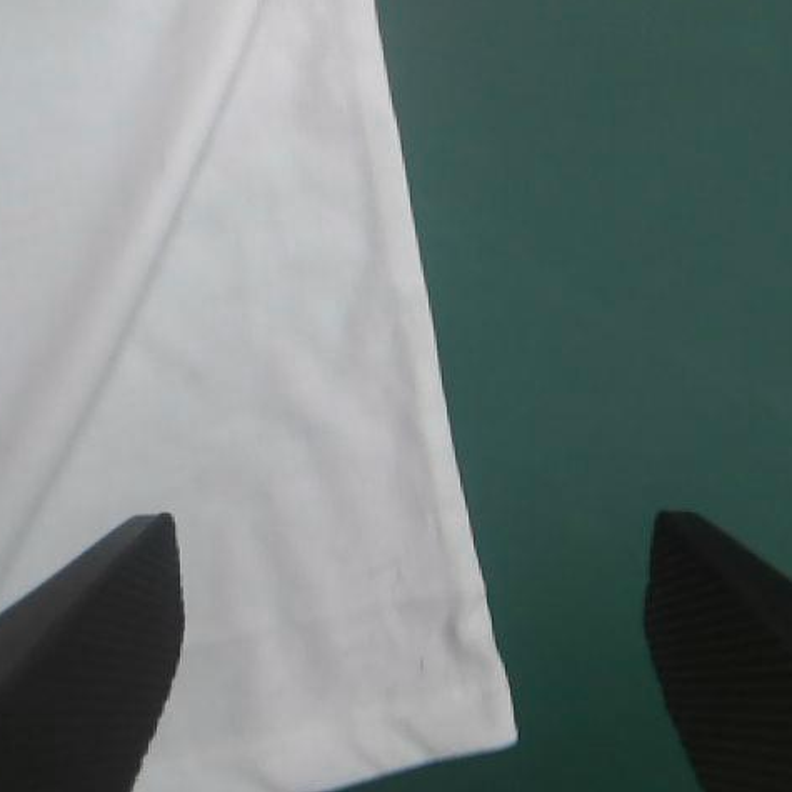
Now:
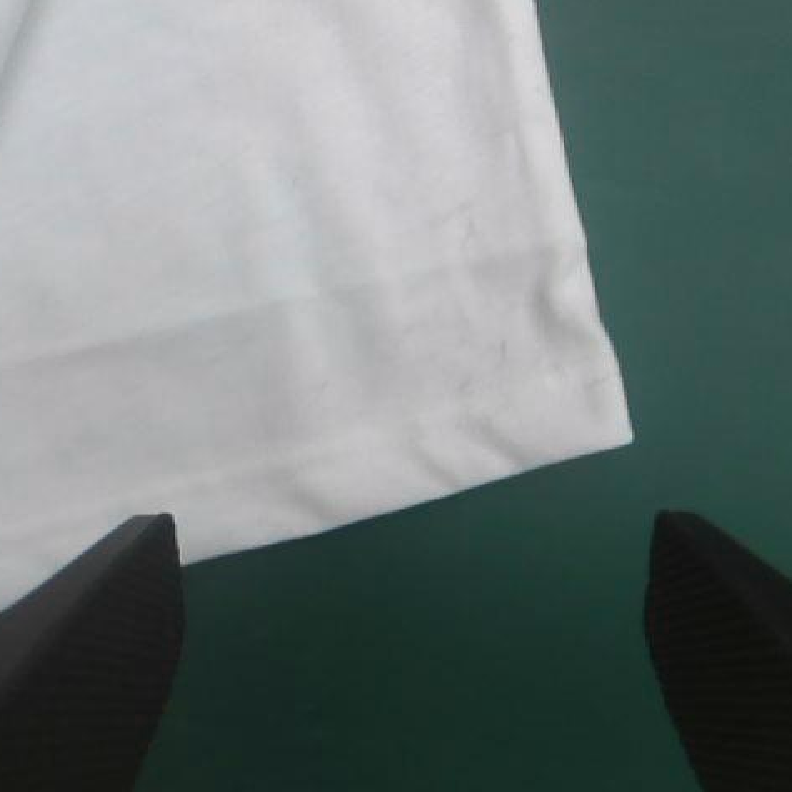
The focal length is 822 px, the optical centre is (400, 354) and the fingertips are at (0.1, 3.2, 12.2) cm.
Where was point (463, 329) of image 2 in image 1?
[391, 652]
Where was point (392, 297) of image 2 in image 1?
[337, 628]
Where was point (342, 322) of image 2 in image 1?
[297, 646]
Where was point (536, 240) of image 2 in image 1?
[447, 588]
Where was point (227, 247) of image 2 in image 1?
[212, 593]
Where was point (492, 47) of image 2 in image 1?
[417, 455]
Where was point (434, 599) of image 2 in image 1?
out of view
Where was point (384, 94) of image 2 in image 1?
[336, 484]
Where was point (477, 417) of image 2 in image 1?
[400, 718]
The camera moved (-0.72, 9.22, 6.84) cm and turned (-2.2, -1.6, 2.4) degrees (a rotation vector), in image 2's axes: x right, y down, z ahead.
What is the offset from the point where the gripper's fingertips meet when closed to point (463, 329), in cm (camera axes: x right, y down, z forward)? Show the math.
Same point in image 1: (391, 652)
Lens distortion: small
Without the rotation = (391, 652) rotated by (2.2, 1.6, -2.4) degrees = (426, 616)
Shift in y = 616 − 329 = 287 px
Pixels from centre = 616 − 354 = 262 px
Depth = (focal length × move down − pixels from centre × move ahead) / shift = (822 × 9.22 − 262 × 6.84) / 287 = (7578.84 − 1792.08) / 287 = 5786.76 / 287 = 20.2 cm
Right of the camera = (x − centre x) × depth / focal length = (463 − 400) × 20.2 / 822 = 1.5 cm
Down from the camera = (y − centre y) × depth / focal length = (329 − 354) × 20.2 / 822 = -0.6 cm
Offset = (right, down, depth) − fingertips = (1.5, -0.6, 20.2) − (0.1, 3.2, 12.2) = (1.4, -3.8, 8.0) cm
Between the fingers? no
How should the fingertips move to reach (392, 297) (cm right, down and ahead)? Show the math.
Same point in image 1: (337, 628)
Lens distortion: small
Without the rotation = (337, 628) rotated by (2.2, 1.6, -2.4) degrees = (371, 595)
Shift in y = 595 − 297 = 298 px
Pixels from centre = 595 − 354 = 241 px
Depth = (focal length × move down − pixels from centre × move ahead) / shift = (822 × 9.22 − 241 × 6.84) / 298 = (7578.84 − 1648.44) / 298 = 5930.4 / 298 = 19.9 cm
Right of the camera = (x − centre x) × depth / focal length = (392 − 400) × 19.9 / 822 = -0.2 cm
Down from the camera = (y − centre y) × depth / focal length = (297 − 354) × 19.9 / 822 = -1.4 cm
Offset = (right, down, depth) − fingertips = (-0.2, -1.4, 19.9) − (0.1, 3.2, 12.2) = (-0.3, -4.6, 7.7) cm
Between the fingers? no
